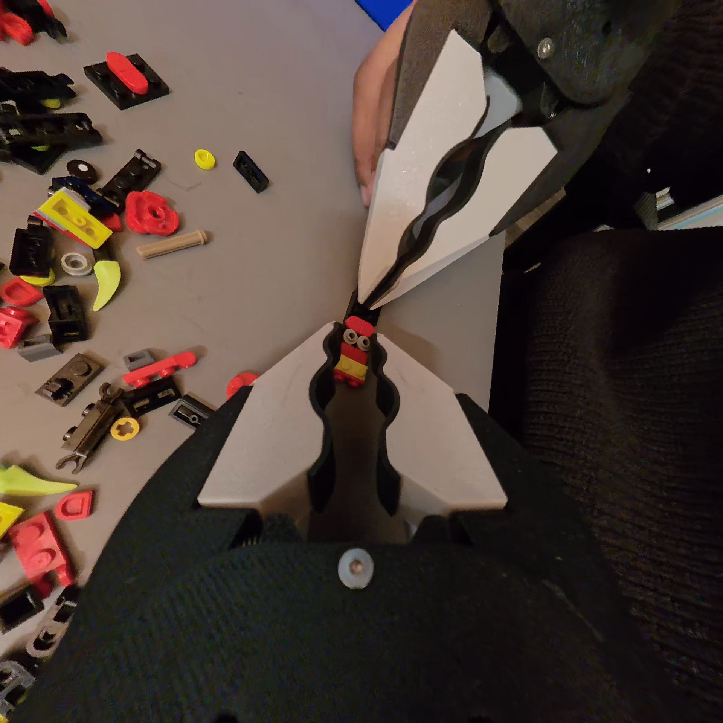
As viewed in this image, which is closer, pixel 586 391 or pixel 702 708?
pixel 702 708

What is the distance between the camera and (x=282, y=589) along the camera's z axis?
48mm

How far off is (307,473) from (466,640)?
0.040 metres

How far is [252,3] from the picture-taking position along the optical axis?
0.169 metres

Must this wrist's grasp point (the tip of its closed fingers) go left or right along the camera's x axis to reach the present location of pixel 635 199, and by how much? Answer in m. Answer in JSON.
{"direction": "right", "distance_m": 0.238}

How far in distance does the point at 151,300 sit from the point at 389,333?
11.1cm

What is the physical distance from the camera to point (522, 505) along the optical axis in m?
0.064

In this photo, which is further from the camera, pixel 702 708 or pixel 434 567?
pixel 702 708

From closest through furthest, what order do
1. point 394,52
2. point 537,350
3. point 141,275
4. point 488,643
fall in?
point 488,643 → point 141,275 → point 394,52 → point 537,350

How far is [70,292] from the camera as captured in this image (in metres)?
0.100

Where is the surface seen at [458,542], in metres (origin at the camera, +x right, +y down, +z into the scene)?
(0.020, 0.037, 0.062)

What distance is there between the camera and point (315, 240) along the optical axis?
15.9 centimetres

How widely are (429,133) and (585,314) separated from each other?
15.4cm

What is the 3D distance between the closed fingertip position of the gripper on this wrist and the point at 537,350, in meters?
0.122

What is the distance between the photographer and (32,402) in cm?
9.5

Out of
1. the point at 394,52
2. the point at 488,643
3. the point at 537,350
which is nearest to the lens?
the point at 488,643

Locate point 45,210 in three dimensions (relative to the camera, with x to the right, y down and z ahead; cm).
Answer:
(-9.8, -4.7, 9.4)

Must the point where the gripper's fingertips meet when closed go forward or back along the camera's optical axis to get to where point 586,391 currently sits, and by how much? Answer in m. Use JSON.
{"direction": "forward", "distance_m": 0.019}

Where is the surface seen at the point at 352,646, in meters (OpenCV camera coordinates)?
(-0.001, 0.040, 0.042)

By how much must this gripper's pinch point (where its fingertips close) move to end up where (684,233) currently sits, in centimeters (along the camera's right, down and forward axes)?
(22.3, -7.4, 5.7)

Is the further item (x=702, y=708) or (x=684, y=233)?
(x=684, y=233)

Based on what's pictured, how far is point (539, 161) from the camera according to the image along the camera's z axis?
12.8 cm

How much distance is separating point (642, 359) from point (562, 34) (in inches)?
6.43

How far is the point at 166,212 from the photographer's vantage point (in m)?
0.123

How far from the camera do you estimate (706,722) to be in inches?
4.12

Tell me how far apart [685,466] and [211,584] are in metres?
0.204

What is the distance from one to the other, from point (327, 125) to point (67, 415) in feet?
0.629
